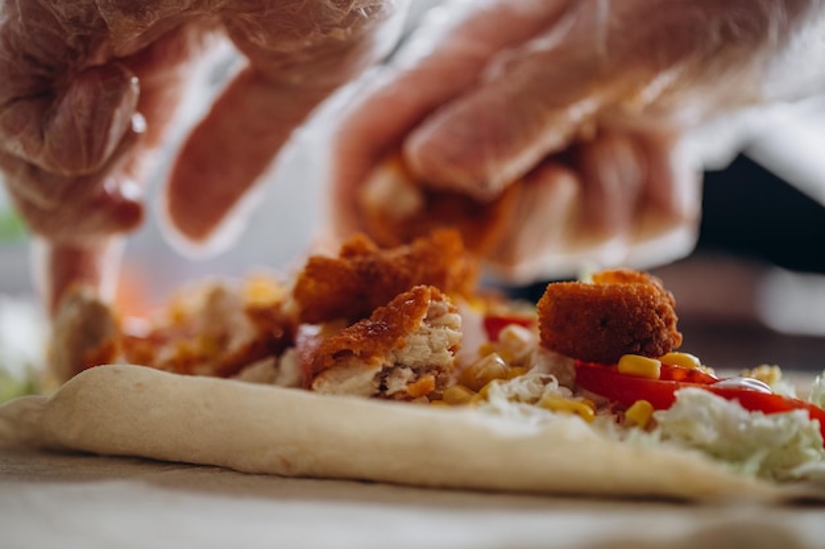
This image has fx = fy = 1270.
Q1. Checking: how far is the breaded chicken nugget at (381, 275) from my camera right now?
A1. 31.1 centimetres from the camera.

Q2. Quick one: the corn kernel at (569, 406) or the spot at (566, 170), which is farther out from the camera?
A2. I think the spot at (566, 170).

